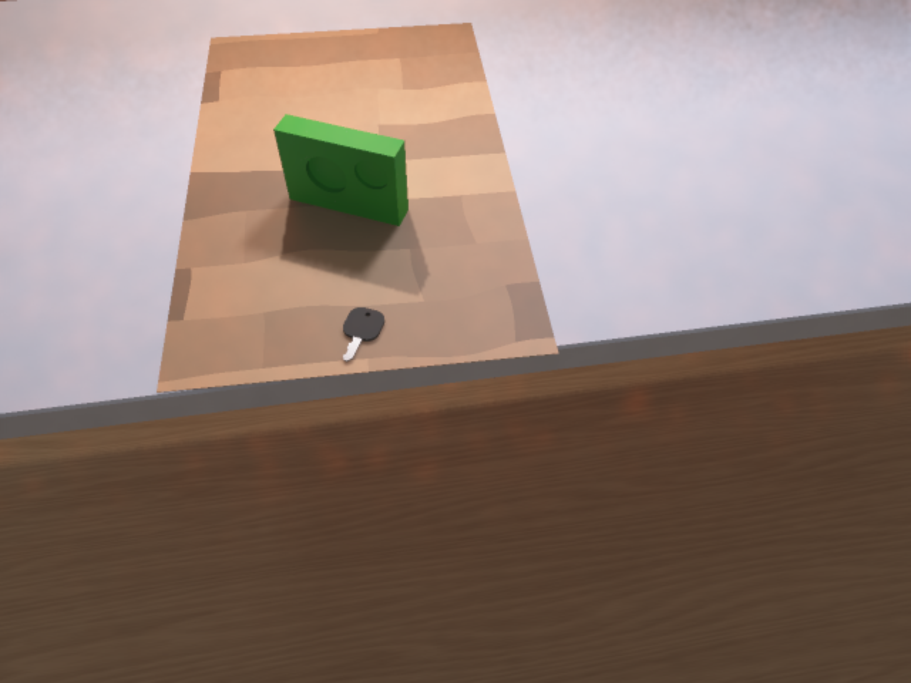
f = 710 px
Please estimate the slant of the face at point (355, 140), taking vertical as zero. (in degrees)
89
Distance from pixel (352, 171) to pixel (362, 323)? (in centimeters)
12.3
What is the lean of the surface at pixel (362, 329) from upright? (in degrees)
90
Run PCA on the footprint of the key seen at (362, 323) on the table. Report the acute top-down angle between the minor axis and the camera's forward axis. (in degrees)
73
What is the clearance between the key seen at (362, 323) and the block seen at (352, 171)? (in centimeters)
9.0
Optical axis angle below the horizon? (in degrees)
53
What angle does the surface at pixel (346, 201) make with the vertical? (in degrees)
0
